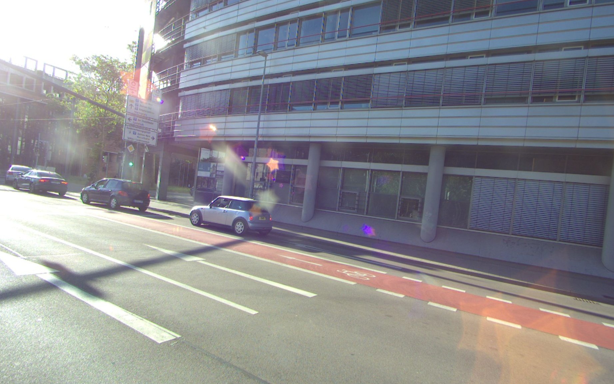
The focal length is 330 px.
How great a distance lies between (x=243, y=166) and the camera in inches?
822

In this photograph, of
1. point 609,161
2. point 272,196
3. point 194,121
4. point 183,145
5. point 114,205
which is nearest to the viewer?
point 609,161

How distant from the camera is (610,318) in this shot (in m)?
7.04

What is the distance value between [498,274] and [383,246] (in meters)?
4.49

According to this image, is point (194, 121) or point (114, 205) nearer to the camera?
point (114, 205)

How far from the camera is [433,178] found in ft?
45.3

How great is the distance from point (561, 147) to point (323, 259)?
9.26 m

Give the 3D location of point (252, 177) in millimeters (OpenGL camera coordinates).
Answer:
(-3320, 855, -19946)

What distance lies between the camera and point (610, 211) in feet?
36.8

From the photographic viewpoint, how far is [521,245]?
1249 centimetres

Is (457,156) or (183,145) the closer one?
(457,156)

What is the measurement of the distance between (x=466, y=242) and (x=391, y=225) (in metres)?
3.19

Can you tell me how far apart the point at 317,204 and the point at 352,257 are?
6875 millimetres

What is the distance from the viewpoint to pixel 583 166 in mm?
12199

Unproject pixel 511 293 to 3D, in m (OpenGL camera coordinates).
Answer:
(5.24, -2.50, -8.37)

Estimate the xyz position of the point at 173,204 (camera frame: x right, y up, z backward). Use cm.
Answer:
(-962, -89, -2365)

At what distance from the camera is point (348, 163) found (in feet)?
53.9

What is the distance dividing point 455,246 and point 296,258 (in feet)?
24.4

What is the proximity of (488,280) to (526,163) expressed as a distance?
225 inches

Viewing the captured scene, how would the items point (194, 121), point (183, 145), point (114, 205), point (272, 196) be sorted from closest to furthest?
1. point (114, 205)
2. point (272, 196)
3. point (194, 121)
4. point (183, 145)

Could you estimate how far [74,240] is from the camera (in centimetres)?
753

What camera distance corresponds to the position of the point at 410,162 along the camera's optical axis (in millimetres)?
15140
